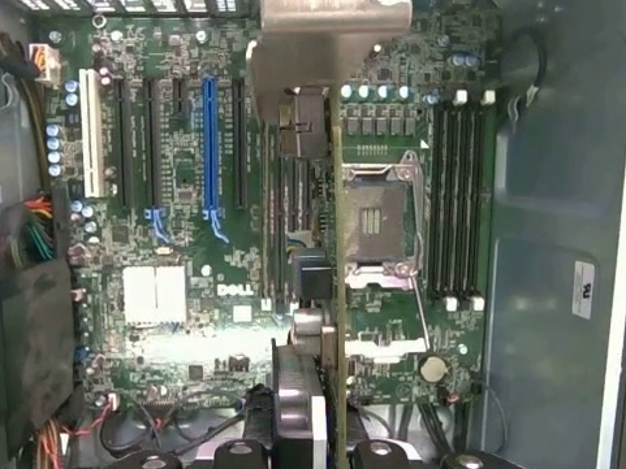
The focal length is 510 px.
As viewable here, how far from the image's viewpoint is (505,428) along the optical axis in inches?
14.38

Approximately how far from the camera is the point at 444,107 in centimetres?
37.5

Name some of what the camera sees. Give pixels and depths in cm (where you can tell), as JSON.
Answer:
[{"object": "gpu", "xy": [306, 312]}, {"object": "motherboard", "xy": [167, 299], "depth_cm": 36.3}, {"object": "processor socket", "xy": [381, 213], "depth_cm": 37.9}]

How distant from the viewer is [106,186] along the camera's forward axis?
35.4cm

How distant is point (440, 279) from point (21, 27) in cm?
34.0

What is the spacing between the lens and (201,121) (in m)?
0.358

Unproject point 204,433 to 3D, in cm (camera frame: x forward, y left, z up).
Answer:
(38.0, 8.2, -15.2)

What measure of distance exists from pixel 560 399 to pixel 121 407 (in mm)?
297

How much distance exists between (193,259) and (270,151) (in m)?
0.095

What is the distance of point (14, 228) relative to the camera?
0.290 metres

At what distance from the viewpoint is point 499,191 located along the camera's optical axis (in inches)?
15.05

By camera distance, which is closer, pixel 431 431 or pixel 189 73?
pixel 189 73

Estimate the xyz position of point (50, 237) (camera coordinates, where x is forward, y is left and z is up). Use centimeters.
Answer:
(33.2, 17.7, -0.2)

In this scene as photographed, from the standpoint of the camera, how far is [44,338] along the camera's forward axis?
11.62 inches

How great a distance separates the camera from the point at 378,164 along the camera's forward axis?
374 millimetres

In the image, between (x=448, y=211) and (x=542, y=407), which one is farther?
(x=448, y=211)

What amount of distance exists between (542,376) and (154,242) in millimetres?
271

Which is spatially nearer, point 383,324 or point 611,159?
point 611,159
